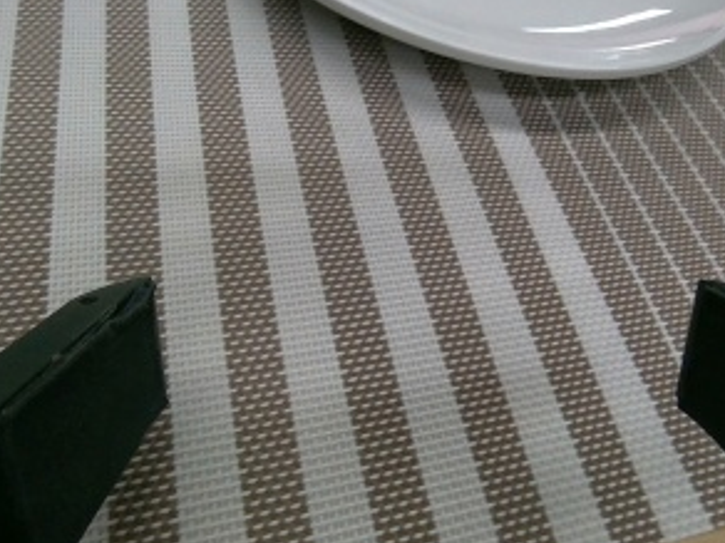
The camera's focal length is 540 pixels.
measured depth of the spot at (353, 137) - 14 cm.
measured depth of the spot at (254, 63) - 15 cm.
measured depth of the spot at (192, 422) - 10 cm.
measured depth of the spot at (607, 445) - 11 cm.
